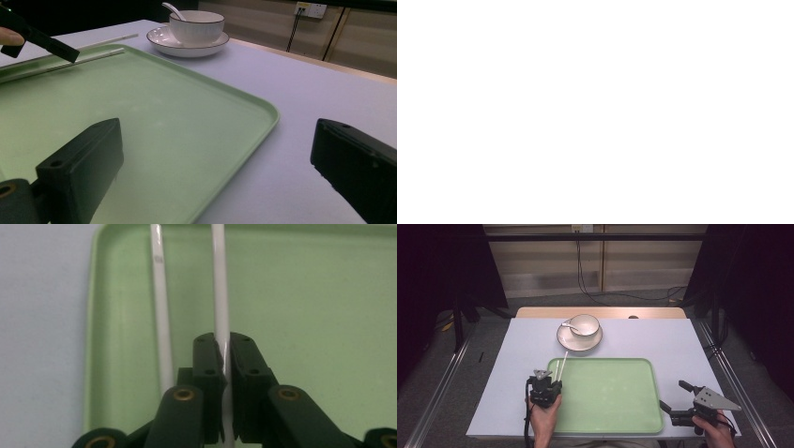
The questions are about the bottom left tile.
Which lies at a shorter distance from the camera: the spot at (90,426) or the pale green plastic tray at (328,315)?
The spot at (90,426), by the look of it.
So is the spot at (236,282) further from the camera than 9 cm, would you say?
yes
